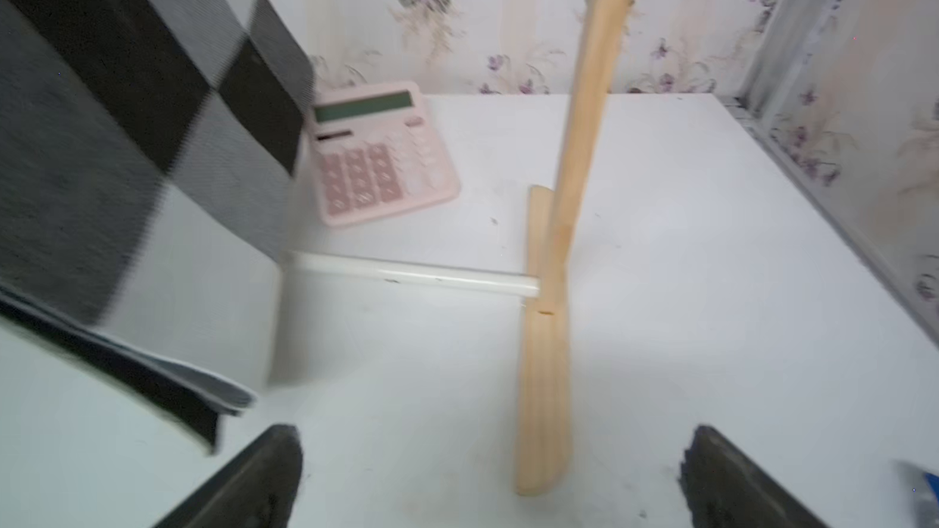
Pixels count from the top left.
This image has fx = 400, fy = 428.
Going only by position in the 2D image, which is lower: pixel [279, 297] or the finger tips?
The finger tips

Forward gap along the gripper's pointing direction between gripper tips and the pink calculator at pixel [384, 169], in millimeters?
281 millimeters

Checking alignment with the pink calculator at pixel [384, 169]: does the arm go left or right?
Left

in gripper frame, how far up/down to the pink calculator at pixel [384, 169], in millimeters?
37 millimeters down

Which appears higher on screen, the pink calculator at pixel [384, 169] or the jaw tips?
The pink calculator at pixel [384, 169]

